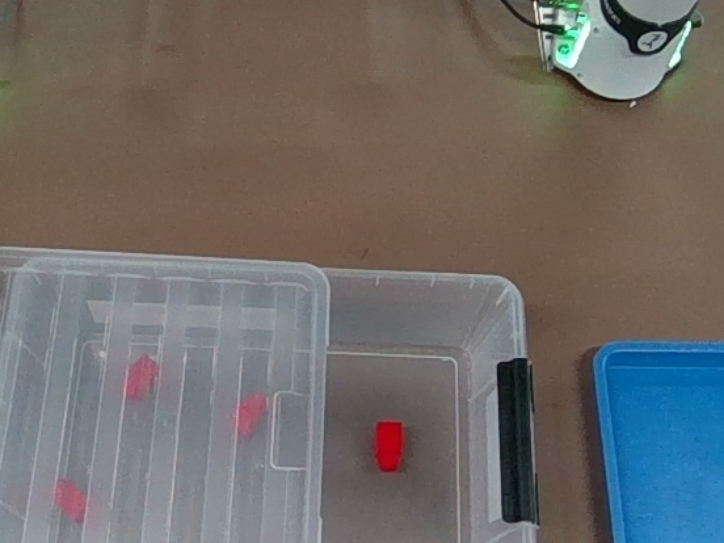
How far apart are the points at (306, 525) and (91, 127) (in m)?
0.721
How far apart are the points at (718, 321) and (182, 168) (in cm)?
76.6
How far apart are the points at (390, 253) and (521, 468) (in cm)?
40.8
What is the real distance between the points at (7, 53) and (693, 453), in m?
1.138
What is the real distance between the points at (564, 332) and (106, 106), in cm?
74.1
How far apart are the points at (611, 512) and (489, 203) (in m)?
0.456
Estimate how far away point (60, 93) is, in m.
1.314
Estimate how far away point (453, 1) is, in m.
1.360
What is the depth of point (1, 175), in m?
1.261
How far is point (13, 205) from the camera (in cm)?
124.7
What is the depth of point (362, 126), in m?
1.277
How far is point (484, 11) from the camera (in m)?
1.351
